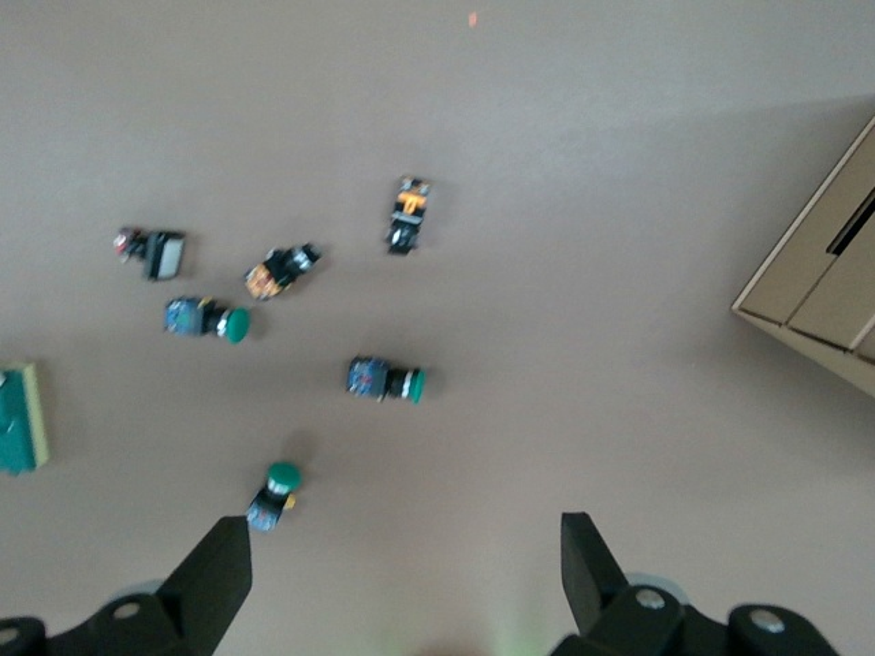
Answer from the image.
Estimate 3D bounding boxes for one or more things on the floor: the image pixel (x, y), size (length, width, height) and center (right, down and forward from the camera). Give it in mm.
1. orange and black toy: [410, 202], [76, 30, 35], [-28, -109, 523] mm
2. orange and black toy: [282, 267], [79, 37, 27], [-157, -63, 544] mm
3. blue and green toy: [192, 316], [82, 37, 33], [-240, -12, 558] mm
4. blue and green toy: [375, 377], [78, 40, 31], [-54, 52, 566] mm

